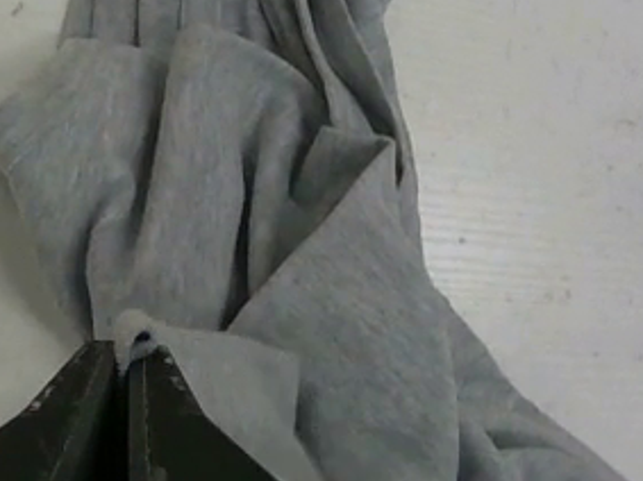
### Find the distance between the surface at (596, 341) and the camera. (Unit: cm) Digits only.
34.0

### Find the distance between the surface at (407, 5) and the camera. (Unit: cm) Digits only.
33.5

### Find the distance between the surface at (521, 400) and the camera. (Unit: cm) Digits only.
31.7

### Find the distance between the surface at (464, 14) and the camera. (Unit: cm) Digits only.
34.4

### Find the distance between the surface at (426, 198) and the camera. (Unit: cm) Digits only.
32.3

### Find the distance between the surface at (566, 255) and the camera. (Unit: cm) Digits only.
34.2

